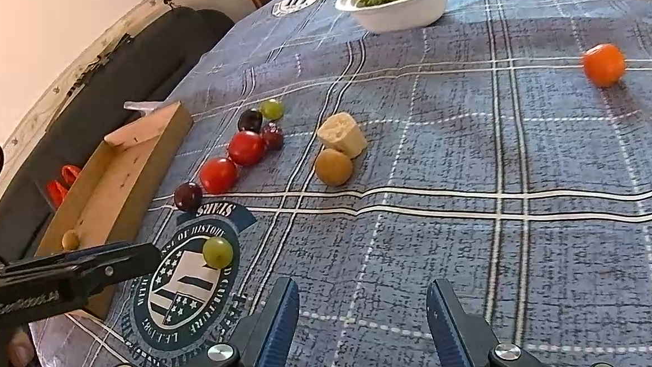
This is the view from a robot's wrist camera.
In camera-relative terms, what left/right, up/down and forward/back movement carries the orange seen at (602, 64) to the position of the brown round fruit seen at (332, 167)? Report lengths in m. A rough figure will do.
left by 0.20, down by 0.08, forward by 0.04
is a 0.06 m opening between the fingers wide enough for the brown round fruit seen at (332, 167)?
Yes
